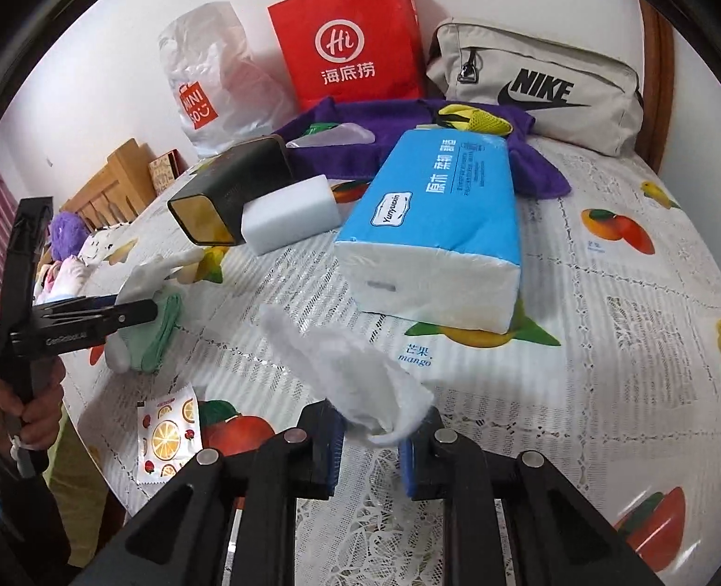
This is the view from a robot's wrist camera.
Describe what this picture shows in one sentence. A black gripper holds a piece of soft white material above a table with a fruit-patterned cover, where packaged goods and bags are laid out, while a hand works a second gripper at the left.
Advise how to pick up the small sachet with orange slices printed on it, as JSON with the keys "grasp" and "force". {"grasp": "pinch it by one edge, as it lies flat on the table", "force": "gentle, so that it does not burst"}
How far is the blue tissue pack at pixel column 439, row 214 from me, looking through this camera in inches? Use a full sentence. The distance from the camera to the blue tissue pack at pixel column 439, row 214 comes out to 5.0 inches.
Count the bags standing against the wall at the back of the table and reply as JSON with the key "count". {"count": 3}
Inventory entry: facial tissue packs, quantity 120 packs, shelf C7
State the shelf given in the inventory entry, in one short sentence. The shelf is C7.
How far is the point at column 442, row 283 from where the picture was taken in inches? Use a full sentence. The camera is separated from the point at column 442, row 283 by 5.1 inches.
